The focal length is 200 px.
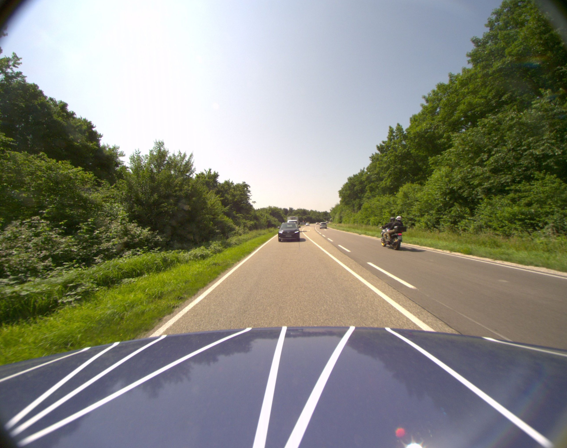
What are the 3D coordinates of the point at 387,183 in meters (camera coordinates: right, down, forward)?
(17.52, -6.76, 33.72)

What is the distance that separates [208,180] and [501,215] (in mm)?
33289

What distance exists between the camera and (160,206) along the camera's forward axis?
13.2 m

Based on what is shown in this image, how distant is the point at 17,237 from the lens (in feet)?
21.4

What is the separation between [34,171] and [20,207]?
210 cm

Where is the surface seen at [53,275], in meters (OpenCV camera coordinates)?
(-6.46, 1.46, 5.67)

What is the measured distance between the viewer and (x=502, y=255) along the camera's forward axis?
287 inches

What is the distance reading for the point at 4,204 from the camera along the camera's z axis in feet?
26.2

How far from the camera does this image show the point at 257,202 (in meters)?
49.8

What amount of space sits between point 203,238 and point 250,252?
7026 mm

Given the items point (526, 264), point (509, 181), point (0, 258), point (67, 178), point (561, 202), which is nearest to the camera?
point (0, 258)

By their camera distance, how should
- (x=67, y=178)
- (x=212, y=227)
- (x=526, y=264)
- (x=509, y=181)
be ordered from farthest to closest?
(x=212, y=227)
(x=509, y=181)
(x=67, y=178)
(x=526, y=264)

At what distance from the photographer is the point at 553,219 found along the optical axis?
8.99m

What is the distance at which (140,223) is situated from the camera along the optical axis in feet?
41.0

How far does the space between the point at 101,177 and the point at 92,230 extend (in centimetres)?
1505

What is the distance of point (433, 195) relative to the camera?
16336mm

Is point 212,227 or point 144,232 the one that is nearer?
point 144,232

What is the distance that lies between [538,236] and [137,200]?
20.7 m

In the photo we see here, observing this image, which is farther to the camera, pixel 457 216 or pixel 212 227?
pixel 212 227

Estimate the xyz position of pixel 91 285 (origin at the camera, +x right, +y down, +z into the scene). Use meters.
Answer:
(-4.45, 1.43, 4.66)

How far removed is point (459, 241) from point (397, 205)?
12306 mm

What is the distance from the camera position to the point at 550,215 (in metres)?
9.18

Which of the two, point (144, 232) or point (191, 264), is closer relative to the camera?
point (191, 264)
